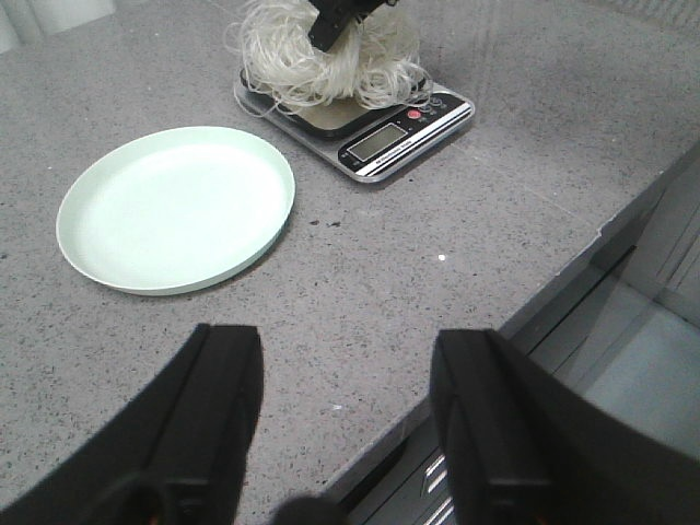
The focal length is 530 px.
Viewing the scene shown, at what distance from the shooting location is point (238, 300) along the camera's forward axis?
38.0 cm

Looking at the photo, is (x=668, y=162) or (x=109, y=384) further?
(x=668, y=162)

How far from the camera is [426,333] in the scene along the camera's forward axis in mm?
354

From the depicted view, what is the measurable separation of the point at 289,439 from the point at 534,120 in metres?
0.364

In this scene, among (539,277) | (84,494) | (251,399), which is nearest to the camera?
(84,494)

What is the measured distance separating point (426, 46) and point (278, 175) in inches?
10.72

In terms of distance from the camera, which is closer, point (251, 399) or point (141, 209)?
point (251, 399)

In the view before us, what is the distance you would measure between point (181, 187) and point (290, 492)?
270 millimetres

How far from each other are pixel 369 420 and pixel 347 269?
115mm

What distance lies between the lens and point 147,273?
1.282ft

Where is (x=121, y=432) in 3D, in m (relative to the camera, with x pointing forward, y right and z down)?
(0.079, -0.033, 0.028)

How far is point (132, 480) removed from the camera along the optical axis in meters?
0.070

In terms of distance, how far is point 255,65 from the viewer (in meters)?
0.487

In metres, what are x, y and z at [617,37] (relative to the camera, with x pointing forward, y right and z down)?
(0.601, 0.296, -0.223)

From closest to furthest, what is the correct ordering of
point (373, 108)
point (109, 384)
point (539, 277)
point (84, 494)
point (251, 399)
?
point (84, 494)
point (251, 399)
point (109, 384)
point (539, 277)
point (373, 108)

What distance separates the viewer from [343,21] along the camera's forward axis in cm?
41.8

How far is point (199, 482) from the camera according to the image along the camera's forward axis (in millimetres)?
72

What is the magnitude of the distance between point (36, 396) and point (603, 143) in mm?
478

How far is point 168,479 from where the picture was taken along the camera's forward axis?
7.2 cm

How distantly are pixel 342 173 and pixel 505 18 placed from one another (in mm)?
337

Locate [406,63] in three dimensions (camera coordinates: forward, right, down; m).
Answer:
(0.478, 0.049, -0.155)

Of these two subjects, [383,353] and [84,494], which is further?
[383,353]

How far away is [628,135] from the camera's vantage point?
48.4 cm
